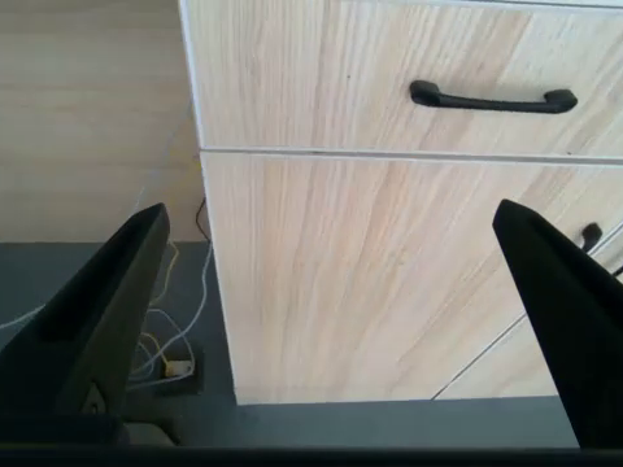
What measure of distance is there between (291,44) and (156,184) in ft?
2.733

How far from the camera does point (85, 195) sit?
3.400 feet

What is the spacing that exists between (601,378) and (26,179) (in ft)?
3.841

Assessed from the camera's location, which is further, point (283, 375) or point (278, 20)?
point (283, 375)

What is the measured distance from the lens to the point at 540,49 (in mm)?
285

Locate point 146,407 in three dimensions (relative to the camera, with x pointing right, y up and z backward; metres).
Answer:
(-0.382, -0.404, -0.973)

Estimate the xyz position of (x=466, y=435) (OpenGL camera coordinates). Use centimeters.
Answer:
(34.1, -44.6, -94.0)

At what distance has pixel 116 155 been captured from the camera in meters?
0.936

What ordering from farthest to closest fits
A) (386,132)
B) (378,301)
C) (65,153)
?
(65,153) > (378,301) > (386,132)

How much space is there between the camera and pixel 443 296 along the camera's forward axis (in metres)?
0.547

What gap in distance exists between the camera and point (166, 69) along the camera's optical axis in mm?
777

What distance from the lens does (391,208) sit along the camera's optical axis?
1.301ft

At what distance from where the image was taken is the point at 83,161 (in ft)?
3.117

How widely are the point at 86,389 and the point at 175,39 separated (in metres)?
0.782

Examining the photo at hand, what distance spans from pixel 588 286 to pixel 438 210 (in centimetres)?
31.9

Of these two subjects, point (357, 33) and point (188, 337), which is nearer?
point (357, 33)

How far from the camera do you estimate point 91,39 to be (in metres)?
0.726
